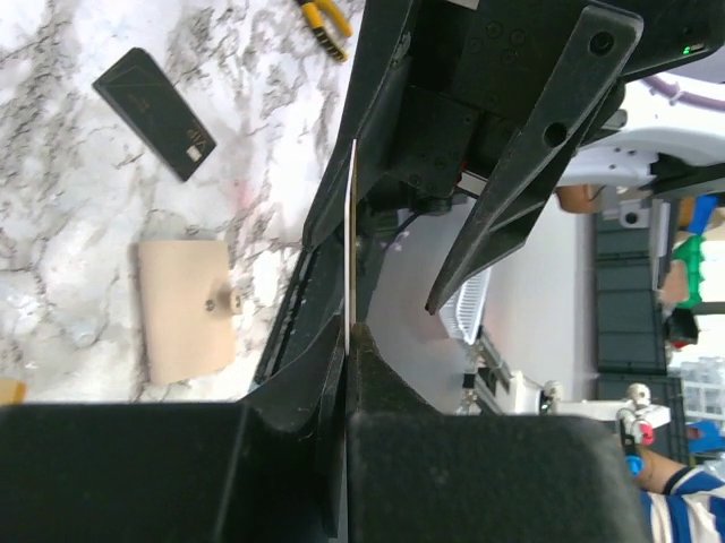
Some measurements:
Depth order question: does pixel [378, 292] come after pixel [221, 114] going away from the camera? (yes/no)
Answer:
yes
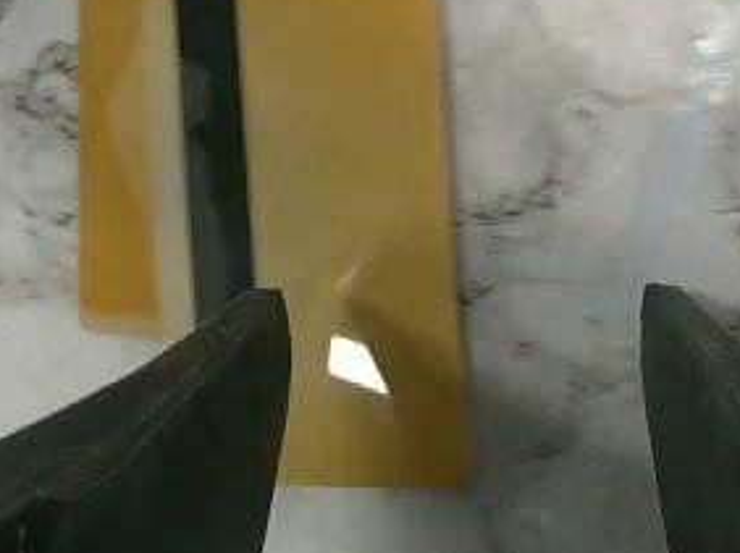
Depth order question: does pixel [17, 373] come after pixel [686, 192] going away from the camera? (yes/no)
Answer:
yes
